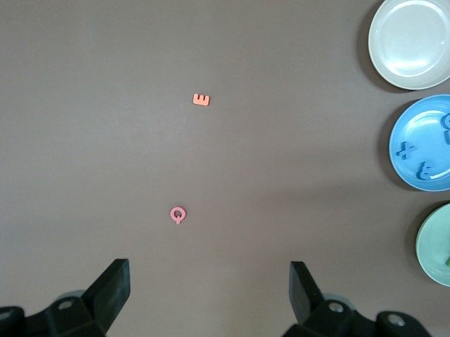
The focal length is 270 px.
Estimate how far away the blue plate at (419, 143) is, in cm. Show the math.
Actual size ≈ 18.2 cm
Opposite edges: (419, 100), (419, 189)
Size in the image = 189 − 100 = 89 px
Depth = focal length × actual size / size in the image = 270 × 18.2 / 89 = 55.2 cm
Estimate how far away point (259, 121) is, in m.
0.58
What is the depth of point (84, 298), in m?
0.12
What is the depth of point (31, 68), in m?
0.57
